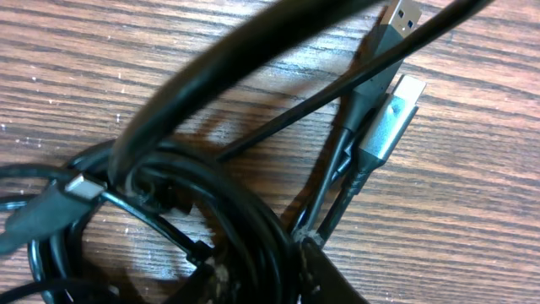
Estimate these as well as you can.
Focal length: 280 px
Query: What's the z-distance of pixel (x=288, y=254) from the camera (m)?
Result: 0.095 m.
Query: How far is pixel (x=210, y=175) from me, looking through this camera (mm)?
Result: 92 mm.
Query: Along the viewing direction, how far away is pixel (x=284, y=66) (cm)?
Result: 10.3 cm.
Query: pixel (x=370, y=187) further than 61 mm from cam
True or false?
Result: True.
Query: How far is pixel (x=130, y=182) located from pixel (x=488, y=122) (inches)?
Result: 5.4 in.
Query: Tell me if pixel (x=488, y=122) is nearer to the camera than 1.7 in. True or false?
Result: False.
